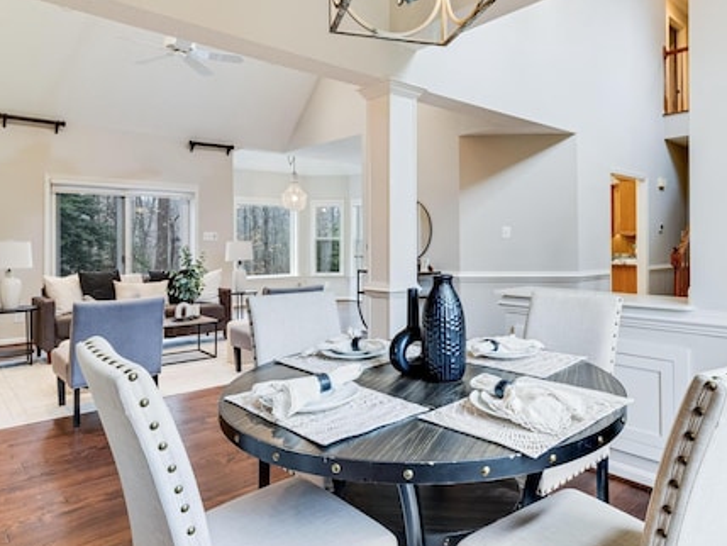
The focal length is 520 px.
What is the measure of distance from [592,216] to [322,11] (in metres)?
3.82

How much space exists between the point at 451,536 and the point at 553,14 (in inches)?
202

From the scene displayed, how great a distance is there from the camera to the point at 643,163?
6.32 metres

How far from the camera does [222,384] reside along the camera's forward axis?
15.1ft

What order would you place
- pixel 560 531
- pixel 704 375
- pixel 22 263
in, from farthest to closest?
pixel 22 263
pixel 560 531
pixel 704 375

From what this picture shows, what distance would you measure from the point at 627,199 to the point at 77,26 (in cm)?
734

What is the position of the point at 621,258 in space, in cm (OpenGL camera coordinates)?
(362, 20, -701)

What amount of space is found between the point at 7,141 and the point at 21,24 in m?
1.47

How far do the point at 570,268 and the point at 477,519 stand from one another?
4278 millimetres

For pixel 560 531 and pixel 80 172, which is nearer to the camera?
pixel 560 531

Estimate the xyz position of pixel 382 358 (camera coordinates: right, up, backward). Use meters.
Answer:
(0.08, -0.32, -1.99)

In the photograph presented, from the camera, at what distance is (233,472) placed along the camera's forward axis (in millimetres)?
2818

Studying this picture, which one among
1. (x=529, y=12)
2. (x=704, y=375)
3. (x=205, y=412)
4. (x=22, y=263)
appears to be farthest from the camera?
(x=22, y=263)

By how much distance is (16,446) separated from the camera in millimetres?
3277

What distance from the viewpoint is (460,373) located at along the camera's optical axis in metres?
1.66

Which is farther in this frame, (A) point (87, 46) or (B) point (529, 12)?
(A) point (87, 46)

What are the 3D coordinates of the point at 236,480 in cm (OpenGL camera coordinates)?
(-63, -104, -272)

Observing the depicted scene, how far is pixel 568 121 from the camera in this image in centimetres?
517

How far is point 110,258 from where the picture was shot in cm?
739

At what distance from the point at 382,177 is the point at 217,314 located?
141 inches

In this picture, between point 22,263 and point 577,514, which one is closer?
point 577,514

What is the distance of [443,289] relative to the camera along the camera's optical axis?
1614 mm

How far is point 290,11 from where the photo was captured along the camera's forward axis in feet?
9.50
